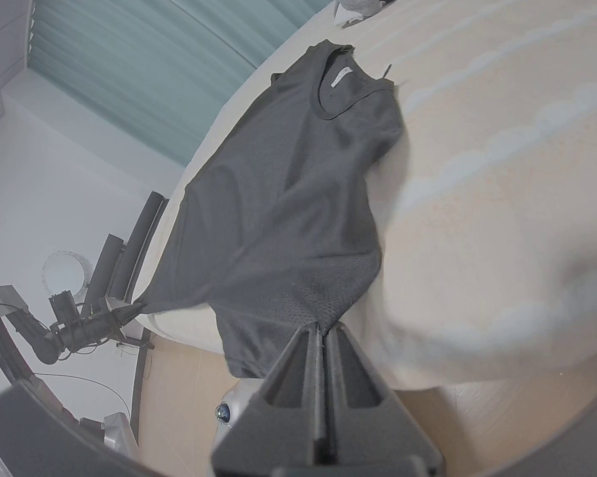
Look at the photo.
What is the distance between the surface at (x=341, y=96) and the surface at (x=196, y=42), measured point to point?
That's roughly 189.7 centimeters.
Can you tell how far the surface at (x=175, y=390) is from the camera?
About 121.5 centimeters from the camera.
What's the range from the camera to the surface at (x=389, y=369)?
Roughly 9.5 centimeters.
If you measured from the camera, would the surface at (x=406, y=118) or the surface at (x=272, y=164) be closer?
Looks like the surface at (x=406, y=118).
does the surface at (x=341, y=96) exceed 40 centimeters in distance from the camera
No.
From this vantage point, how far off is the surface at (x=177, y=59)?
It's roughly 132.2 centimeters from the lens.
